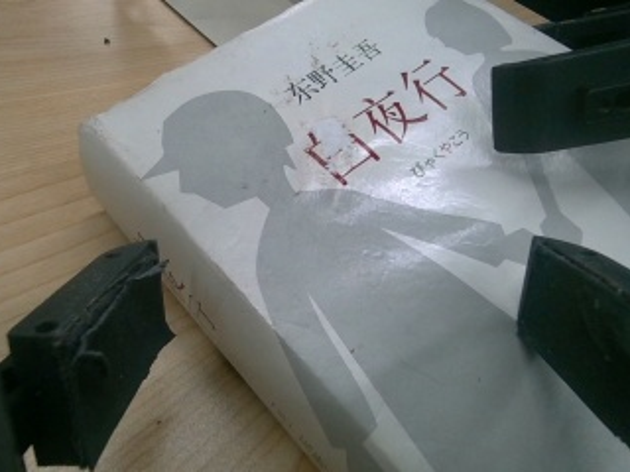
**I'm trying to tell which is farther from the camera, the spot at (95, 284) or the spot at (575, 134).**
spot at (575, 134)

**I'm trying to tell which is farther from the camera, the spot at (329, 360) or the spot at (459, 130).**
spot at (459, 130)

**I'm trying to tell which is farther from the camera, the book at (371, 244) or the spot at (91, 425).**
book at (371, 244)

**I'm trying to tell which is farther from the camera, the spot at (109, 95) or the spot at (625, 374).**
spot at (109, 95)

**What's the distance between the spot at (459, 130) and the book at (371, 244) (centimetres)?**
5.1

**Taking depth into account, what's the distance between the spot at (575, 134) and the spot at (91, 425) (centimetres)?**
11.6

